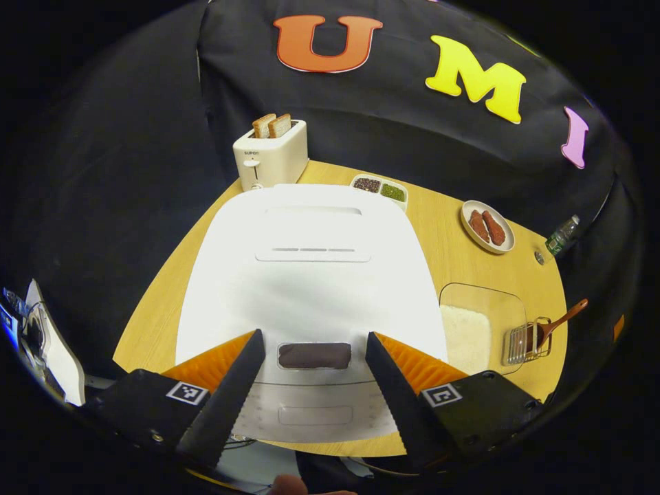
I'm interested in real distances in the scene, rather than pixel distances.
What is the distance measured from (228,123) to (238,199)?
0.602 m

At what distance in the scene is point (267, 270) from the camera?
0.185m

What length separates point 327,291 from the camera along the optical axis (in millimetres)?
177

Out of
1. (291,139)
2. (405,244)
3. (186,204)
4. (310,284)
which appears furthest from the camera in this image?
(186,204)

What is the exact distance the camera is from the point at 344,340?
0.153 meters

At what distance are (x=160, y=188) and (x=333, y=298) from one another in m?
0.733

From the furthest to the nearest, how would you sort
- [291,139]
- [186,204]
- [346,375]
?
[186,204] > [291,139] > [346,375]

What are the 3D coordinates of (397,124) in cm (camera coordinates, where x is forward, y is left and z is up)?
(52.5, -19.8, 40.9)

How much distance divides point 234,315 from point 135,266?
783mm

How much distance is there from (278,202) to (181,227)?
703 mm

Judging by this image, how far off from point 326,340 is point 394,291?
75mm

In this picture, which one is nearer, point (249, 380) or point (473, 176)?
point (249, 380)

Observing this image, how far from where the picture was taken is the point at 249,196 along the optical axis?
0.791ft

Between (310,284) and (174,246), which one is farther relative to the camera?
(174,246)

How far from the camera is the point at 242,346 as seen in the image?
12.1 centimetres

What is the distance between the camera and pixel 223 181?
2.512ft

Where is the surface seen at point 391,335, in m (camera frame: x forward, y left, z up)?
(0.156, -0.049, -0.078)

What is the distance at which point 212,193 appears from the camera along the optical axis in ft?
2.472

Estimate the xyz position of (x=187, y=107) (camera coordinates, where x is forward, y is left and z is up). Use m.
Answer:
(0.439, 0.443, 0.507)

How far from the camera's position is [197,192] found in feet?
2.275

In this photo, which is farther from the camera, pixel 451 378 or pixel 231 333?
pixel 231 333

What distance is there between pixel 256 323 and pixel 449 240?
0.469m

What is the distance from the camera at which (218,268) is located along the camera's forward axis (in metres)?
0.180
